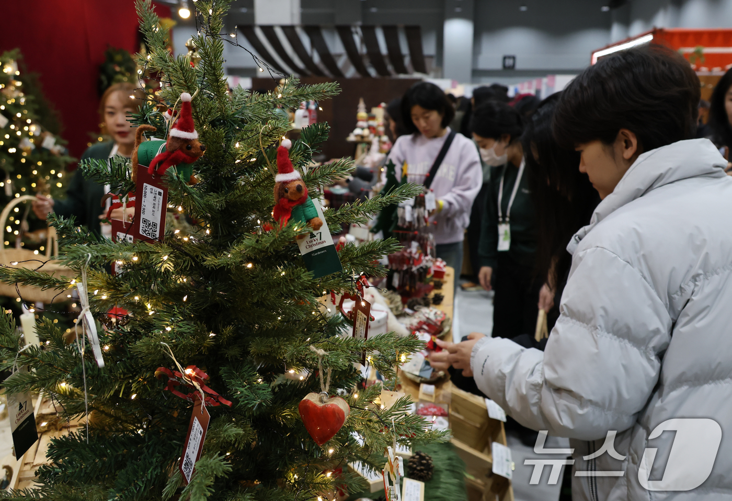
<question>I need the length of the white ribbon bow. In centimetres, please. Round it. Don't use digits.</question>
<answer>twelve centimetres</answer>
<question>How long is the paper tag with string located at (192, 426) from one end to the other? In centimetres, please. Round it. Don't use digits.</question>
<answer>sixteen centimetres</answer>
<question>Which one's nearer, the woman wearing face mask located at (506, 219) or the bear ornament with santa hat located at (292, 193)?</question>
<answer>the bear ornament with santa hat</answer>
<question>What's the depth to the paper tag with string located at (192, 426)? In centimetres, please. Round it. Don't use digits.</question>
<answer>seventy-nine centimetres</answer>
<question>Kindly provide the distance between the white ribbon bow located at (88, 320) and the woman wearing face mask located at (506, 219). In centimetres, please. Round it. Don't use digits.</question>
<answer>two hundred six centimetres</answer>
